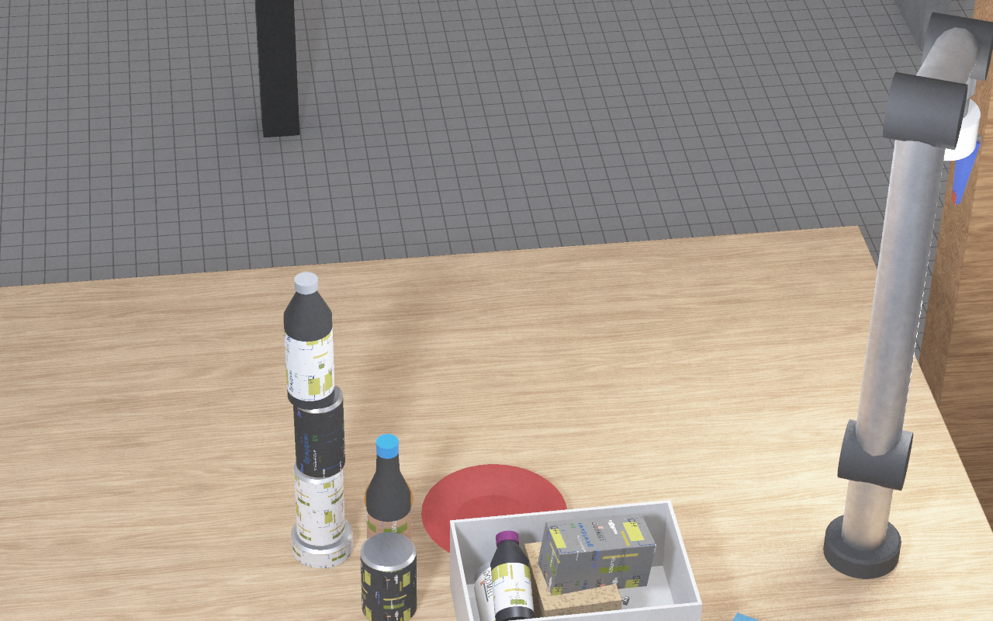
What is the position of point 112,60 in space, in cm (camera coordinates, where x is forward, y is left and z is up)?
(578.0, 92.1, 59.9)

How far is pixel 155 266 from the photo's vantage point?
5135 mm

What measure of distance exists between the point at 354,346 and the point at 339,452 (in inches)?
19.96

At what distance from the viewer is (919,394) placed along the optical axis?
3.62 m

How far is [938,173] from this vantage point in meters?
2.92

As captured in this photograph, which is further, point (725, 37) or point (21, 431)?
point (725, 37)

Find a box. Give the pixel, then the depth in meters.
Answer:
(596, 553), 3.110 meters

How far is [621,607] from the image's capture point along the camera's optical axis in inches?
127.98

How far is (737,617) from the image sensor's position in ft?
10.46

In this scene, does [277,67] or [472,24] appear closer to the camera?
[277,67]

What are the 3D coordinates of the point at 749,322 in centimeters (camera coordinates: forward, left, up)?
(375.1, -39.3, -1.9)

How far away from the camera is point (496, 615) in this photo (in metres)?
3.09

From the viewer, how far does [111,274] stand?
16.770 feet

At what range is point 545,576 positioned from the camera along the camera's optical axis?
3154mm

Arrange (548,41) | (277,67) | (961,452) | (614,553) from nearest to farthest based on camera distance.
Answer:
(614,553), (961,452), (277,67), (548,41)

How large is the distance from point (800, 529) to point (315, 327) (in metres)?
0.78

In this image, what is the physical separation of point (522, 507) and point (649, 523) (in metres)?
0.22

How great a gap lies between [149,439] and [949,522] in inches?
45.52
